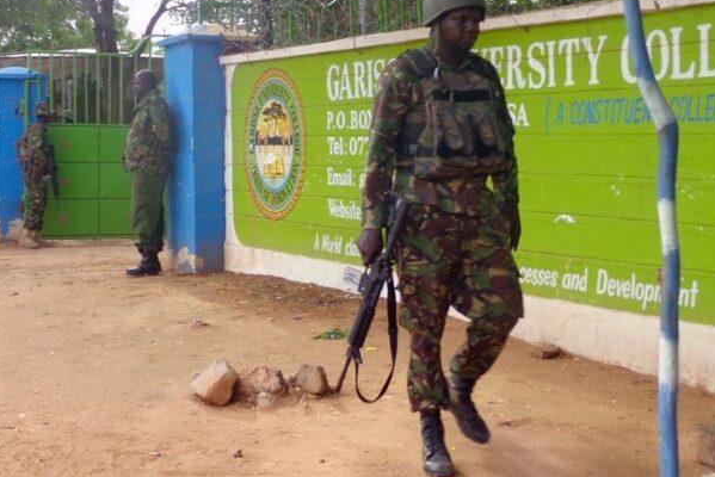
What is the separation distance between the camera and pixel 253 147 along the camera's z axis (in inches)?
365

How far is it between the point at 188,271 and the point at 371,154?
587 centimetres

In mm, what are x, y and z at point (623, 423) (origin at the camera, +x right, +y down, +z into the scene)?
(1121, 782, 4882)

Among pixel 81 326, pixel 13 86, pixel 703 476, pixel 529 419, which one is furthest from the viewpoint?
pixel 13 86

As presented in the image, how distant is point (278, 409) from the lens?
5167 millimetres

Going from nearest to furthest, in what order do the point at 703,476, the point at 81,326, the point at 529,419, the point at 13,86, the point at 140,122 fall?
1. the point at 703,476
2. the point at 529,419
3. the point at 81,326
4. the point at 140,122
5. the point at 13,86

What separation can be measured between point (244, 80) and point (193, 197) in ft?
3.61

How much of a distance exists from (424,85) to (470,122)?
0.71 feet

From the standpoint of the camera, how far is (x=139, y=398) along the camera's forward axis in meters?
5.41

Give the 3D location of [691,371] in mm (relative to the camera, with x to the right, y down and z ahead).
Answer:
(1541, 612, 5353)

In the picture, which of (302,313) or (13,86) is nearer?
(302,313)

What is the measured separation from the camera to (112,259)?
11303 mm

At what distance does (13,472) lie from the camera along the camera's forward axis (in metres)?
4.26

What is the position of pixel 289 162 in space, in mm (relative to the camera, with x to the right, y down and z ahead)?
(-533, -593, 8771)

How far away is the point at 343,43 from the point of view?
7.86 m

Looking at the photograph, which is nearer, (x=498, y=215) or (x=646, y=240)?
(x=498, y=215)

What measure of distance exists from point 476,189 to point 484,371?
28.0 inches

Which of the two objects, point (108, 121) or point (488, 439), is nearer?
point (488, 439)

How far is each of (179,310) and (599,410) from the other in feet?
11.9

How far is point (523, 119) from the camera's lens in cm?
638

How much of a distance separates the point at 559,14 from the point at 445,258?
7.72 ft

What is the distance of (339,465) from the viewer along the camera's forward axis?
14.3 ft

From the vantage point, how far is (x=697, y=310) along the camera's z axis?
5319 mm
